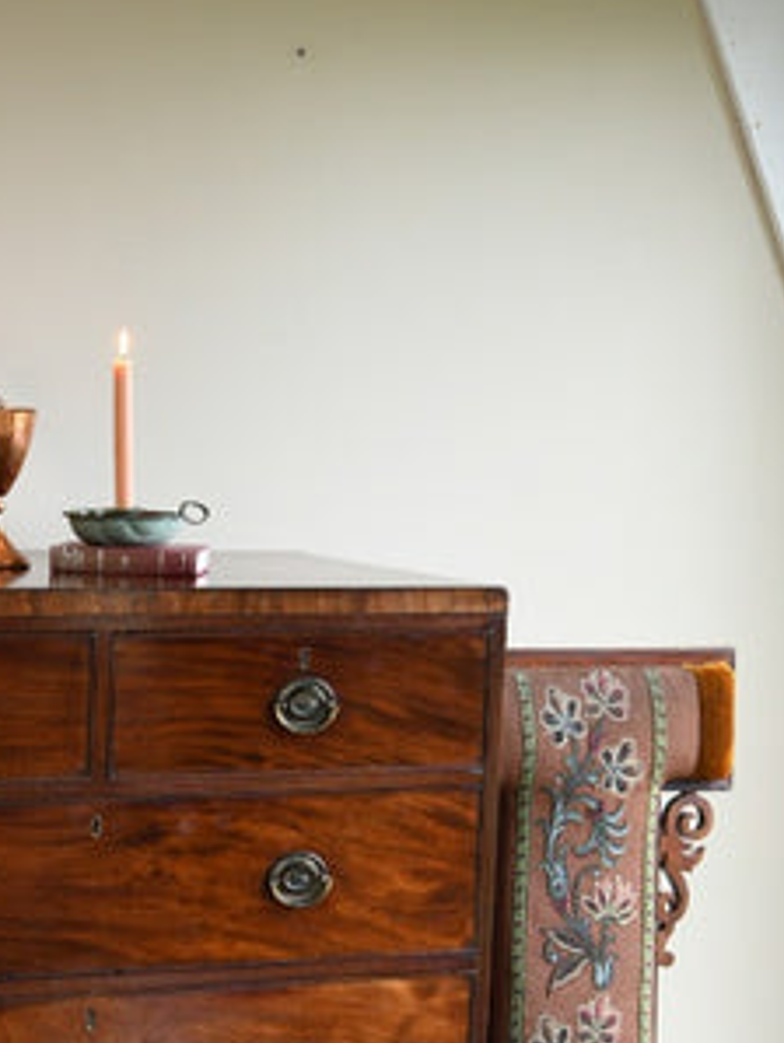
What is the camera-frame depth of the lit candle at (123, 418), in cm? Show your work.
Edge pixels: (122, 330), (124, 508)
Actual size across the line of sight: about 21.0 cm
Size in pixels = sqrt((124 - 122)^2 + (508 - 330)^2) = 178 px
Focal length: about 2850 px
Distance = focal length * actual size / size in pixels = 2850 * 21.0 / 178 = 336.2 cm
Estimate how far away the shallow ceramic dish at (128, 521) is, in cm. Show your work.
Edge pixels: (69, 527), (210, 517)
Actual size across the line of sight: about 16.4 cm
Size in pixels = sqrt((210 - 69)^2 + (527 - 517)^2) = 141 px
Distance = focal length * actual size / size in pixels = 2850 * 16.4 / 141 = 331.5 cm
